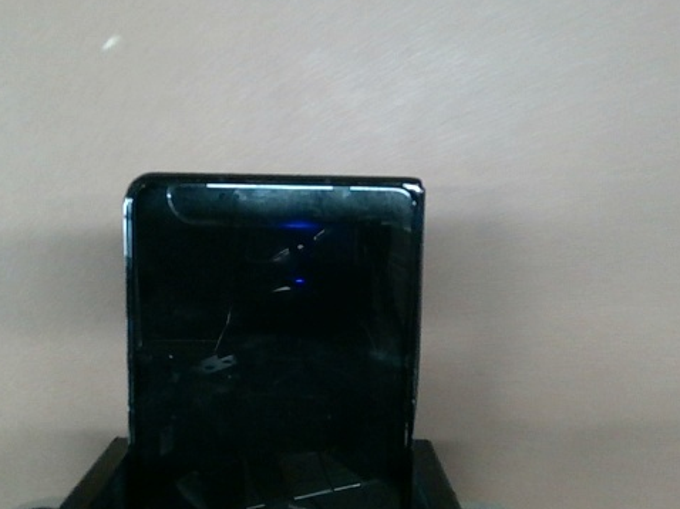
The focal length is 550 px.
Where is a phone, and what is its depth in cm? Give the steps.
Location: (275, 287)
Opposite edges: (130, 380), (416, 380)
Span in pixels = 416 - 130 = 286 px
True span ~ 6.9 cm
Distance from the camera = focal length * true span / span in pixels = 550 * 6.9 / 286 = 13.3 cm
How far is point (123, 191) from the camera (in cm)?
15.9
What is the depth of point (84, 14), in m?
0.15
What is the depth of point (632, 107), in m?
0.15
